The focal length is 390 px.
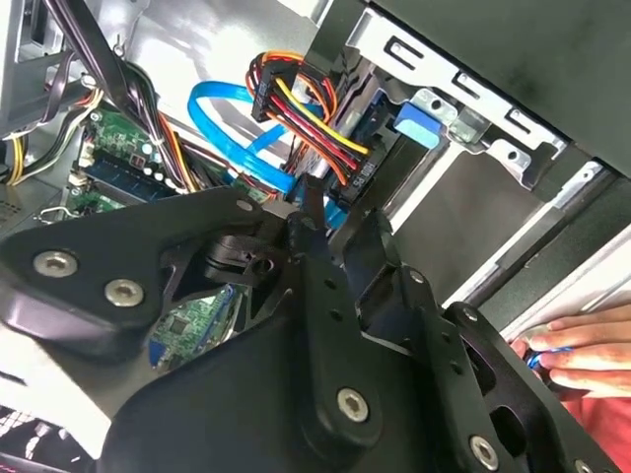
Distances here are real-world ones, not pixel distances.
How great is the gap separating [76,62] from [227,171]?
0.109 metres

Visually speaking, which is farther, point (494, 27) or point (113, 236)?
point (494, 27)

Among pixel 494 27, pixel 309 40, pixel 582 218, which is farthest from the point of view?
pixel 309 40

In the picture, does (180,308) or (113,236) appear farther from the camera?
(180,308)

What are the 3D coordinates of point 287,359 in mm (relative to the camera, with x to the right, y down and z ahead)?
(-5, 25, 76)

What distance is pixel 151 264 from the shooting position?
0.252ft

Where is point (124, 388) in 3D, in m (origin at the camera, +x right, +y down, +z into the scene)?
(-0.032, 0.026, 0.066)

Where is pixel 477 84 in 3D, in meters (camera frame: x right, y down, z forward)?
(0.052, -0.048, 0.124)

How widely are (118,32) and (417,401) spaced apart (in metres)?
0.247

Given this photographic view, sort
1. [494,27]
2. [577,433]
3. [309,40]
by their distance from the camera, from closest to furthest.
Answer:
[577,433] → [494,27] → [309,40]

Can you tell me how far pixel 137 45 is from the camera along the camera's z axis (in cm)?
28.3

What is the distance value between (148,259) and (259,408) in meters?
0.036

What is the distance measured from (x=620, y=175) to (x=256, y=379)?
0.142 meters

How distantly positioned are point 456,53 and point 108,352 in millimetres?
119

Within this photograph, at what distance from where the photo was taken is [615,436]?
566 millimetres

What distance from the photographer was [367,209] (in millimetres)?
169

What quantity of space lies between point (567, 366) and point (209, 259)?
0.396 metres

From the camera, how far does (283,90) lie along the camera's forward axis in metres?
0.148

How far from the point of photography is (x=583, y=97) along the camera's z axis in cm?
12.1

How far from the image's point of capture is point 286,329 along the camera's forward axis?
83 mm

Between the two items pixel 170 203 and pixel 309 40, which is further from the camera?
pixel 309 40

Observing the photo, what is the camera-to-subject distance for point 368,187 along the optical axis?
16.4cm

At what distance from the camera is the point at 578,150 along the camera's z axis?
134mm
